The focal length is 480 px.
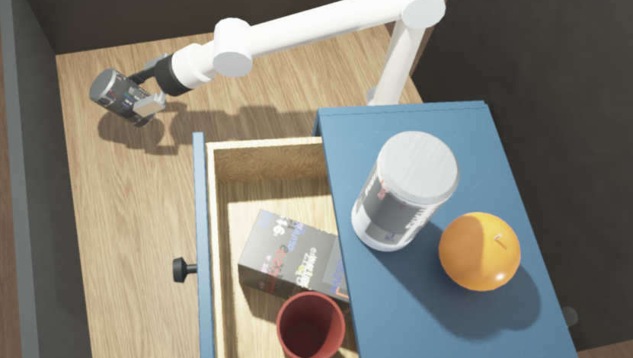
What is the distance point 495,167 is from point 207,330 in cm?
34.8

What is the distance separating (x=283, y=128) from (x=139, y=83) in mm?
333

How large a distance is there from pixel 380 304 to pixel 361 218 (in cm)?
8.2

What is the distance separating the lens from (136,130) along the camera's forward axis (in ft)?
3.541

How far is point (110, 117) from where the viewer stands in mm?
1086

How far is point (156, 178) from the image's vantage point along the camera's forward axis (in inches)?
40.65

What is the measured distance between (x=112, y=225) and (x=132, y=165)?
14.0 cm

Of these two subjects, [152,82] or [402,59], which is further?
[152,82]

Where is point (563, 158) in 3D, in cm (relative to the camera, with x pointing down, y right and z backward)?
(-5.0, 59.0, -114.4)

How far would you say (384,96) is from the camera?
940mm

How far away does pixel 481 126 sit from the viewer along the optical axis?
0.557m

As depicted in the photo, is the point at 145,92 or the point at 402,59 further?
the point at 145,92

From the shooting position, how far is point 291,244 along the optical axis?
51.1 centimetres

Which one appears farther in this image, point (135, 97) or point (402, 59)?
point (135, 97)

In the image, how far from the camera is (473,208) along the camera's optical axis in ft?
1.660

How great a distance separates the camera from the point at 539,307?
1.527 feet

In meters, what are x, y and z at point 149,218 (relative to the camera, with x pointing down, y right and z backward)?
(0.081, -0.344, -0.991)
